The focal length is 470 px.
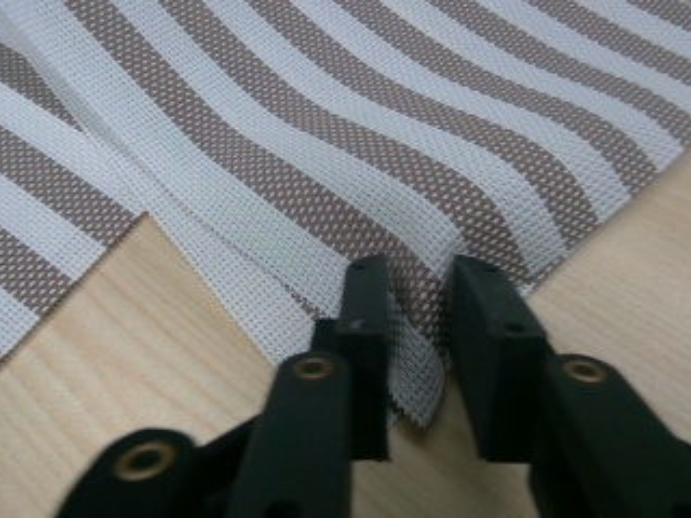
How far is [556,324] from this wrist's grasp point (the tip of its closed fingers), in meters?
0.04

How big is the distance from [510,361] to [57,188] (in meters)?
0.13

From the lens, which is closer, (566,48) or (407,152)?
(407,152)

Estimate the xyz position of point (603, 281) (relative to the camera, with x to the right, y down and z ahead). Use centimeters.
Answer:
(6.6, 0.6, 11.5)

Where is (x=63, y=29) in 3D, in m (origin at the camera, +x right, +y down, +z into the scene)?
(-0.088, -0.072, 0.152)

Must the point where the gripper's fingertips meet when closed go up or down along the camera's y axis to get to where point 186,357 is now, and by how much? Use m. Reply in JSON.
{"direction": "down", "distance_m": 0.018}

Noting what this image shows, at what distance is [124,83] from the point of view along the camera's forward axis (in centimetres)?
14.7

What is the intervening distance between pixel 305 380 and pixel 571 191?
0.08m

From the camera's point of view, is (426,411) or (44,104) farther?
(44,104)

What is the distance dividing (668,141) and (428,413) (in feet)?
0.34

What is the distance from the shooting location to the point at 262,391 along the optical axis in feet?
0.37

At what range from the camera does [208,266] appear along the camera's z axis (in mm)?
115

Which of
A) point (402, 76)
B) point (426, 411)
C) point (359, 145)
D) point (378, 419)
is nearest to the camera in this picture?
point (378, 419)

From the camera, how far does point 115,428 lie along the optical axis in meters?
0.11

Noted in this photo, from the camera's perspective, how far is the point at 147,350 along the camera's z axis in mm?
119

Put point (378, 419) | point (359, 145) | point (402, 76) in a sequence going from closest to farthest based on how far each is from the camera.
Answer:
point (378, 419) < point (359, 145) < point (402, 76)

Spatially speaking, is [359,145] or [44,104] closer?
[359,145]

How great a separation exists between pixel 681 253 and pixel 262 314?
107 millimetres

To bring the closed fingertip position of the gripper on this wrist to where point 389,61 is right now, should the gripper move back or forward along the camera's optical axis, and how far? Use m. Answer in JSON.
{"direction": "forward", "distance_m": 0.033}

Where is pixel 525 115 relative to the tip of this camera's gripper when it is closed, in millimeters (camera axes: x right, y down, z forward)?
(32, -44, 9)

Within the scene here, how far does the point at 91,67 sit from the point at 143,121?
0.03 meters

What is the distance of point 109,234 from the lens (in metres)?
0.13

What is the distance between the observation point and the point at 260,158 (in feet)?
0.41

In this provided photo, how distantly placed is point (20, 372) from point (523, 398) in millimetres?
118

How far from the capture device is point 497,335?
0.07 m

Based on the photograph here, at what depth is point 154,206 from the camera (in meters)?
0.13

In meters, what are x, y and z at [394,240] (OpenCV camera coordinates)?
(0.011, -0.004, 0.100)
